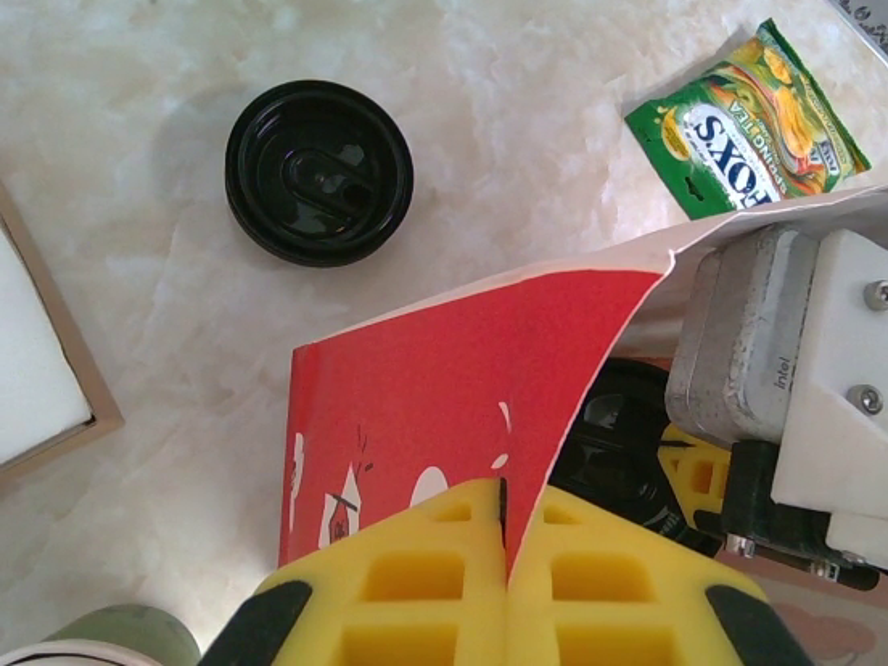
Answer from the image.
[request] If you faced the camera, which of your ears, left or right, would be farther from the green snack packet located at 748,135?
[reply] right
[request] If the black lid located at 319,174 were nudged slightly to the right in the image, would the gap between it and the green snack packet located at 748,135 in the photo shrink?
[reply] yes
